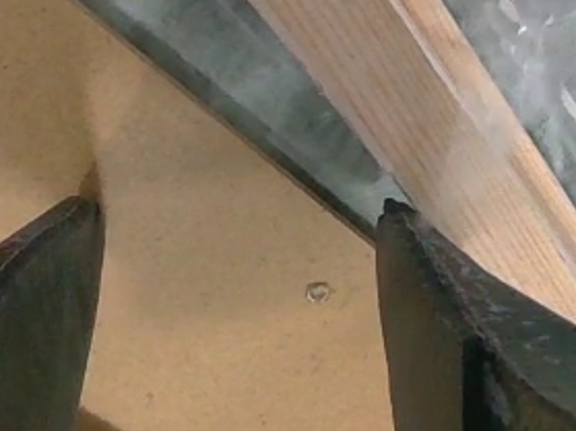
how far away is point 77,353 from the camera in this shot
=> Roughly 13.3 centimeters from the viewpoint.
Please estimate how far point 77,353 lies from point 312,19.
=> Somewhere around 6.1 centimeters.
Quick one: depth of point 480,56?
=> The depth is 14.6 centimeters.
